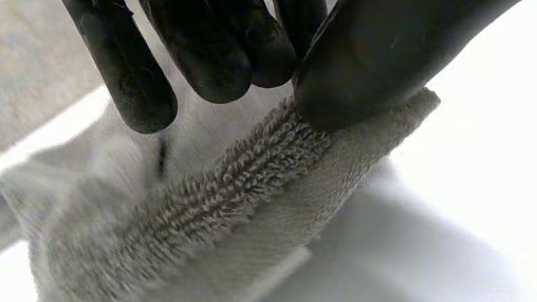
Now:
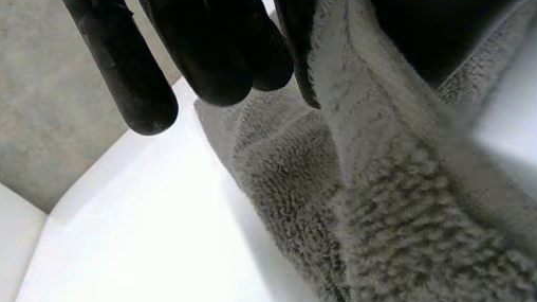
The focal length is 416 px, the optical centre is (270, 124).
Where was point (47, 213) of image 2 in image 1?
out of view
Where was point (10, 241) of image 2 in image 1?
out of view
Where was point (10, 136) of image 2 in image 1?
out of view
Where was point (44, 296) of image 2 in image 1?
out of view
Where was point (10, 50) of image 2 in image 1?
out of view
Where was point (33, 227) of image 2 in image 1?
out of view
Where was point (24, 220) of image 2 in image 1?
out of view
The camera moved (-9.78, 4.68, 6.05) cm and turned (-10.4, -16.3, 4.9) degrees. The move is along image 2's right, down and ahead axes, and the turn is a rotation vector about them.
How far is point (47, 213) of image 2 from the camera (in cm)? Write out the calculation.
Same point in image 1: out of view, so can't triangulate
Depth ~ 60.4 cm
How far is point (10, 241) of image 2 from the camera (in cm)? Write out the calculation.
Same point in image 1: out of view, so can't triangulate
Depth ~ 49.2 cm
